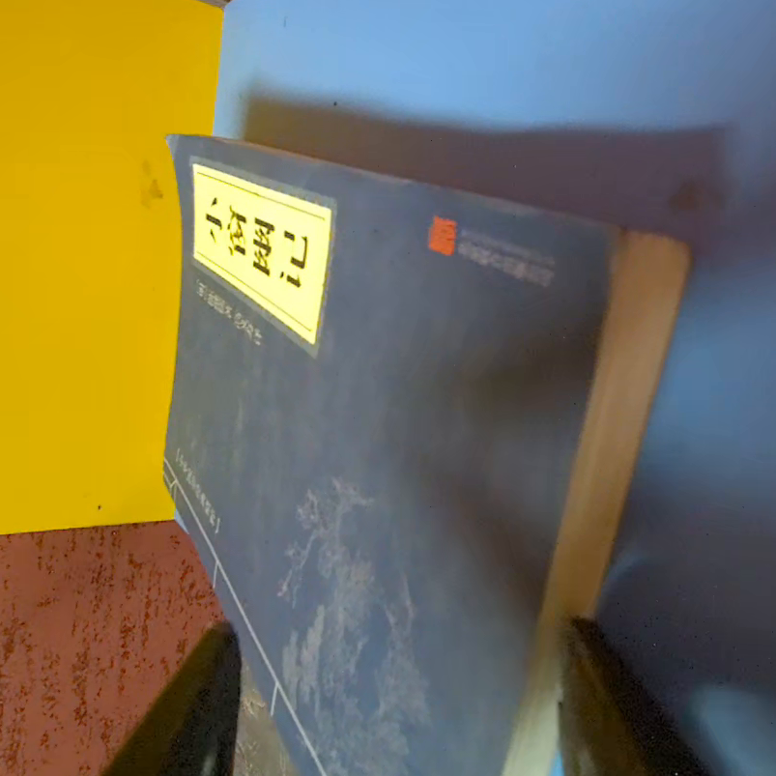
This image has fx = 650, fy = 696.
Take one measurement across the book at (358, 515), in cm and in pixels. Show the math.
Real span ≈ 12.3 cm
Edges: (301, 773), (433, 185)
Span in the image = √((433 − 301)² + (773 − 185)²) = 603 px
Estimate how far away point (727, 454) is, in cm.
8.6
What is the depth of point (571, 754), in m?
0.09
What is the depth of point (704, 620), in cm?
8.7
